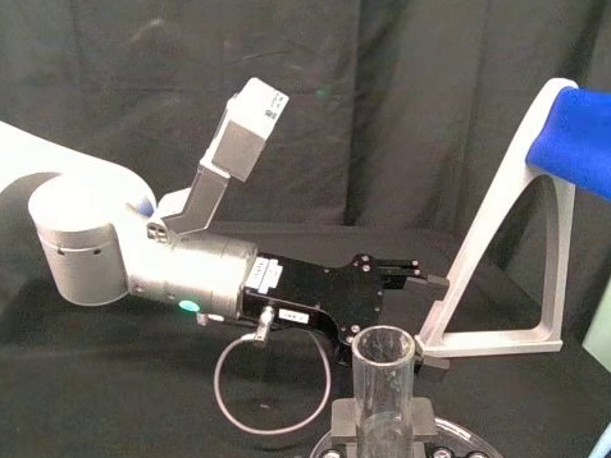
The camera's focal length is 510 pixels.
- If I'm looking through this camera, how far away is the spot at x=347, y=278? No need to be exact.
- 37 cm
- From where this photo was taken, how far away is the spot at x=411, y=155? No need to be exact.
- 82 cm
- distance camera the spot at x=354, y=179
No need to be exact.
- 84 cm
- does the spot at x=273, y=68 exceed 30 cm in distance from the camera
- yes
